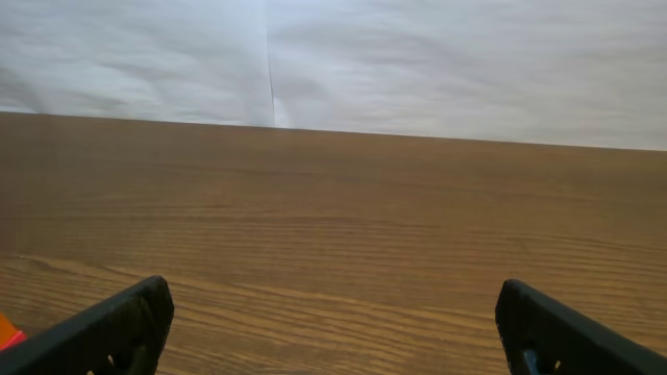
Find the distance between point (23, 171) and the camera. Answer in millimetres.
525 millimetres
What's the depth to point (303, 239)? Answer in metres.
0.389 metres
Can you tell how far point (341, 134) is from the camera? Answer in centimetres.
64.1 centimetres
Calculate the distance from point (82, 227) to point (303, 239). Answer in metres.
0.268 metres
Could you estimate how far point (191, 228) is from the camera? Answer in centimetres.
40.5 centimetres
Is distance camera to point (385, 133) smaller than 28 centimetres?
no
